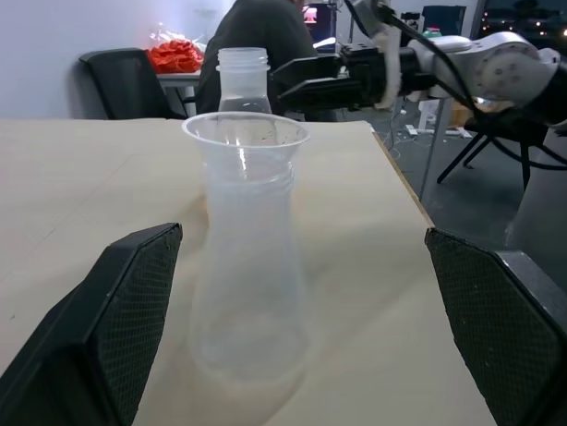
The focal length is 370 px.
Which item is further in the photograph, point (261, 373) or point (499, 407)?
point (261, 373)

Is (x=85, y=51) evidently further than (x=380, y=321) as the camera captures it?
Yes

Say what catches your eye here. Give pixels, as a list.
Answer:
- clear funnel [246,132]
- chair [124,80]

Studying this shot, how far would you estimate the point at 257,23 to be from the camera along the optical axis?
2.846 feet

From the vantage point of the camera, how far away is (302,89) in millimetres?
329

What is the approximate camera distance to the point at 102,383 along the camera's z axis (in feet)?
0.193

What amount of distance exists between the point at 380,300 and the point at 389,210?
0.469ft

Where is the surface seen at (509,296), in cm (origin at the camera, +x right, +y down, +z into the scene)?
(4.2, 1.5, 6.7)

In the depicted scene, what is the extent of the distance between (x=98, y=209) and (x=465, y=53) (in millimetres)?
388

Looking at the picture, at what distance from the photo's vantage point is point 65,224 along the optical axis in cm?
35.4

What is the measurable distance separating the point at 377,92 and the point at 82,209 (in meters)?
0.318

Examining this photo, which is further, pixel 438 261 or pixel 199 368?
pixel 199 368

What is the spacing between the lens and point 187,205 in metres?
0.389

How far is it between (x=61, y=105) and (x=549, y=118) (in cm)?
94.9

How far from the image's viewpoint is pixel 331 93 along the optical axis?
1.078 feet

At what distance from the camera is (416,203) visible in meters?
0.390

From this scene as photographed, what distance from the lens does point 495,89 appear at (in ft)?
1.095

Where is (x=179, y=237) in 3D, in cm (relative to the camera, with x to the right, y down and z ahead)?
(-2.9, 0.7, 10.2)
